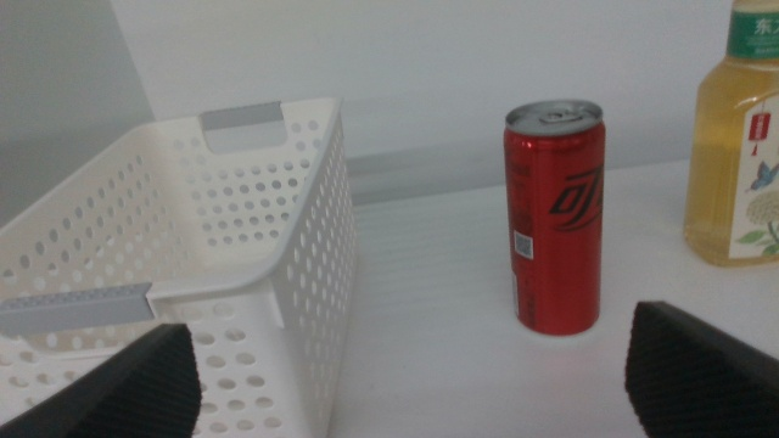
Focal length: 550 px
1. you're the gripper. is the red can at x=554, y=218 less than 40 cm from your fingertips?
yep
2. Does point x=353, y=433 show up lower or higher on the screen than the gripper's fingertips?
lower
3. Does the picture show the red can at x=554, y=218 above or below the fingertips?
above
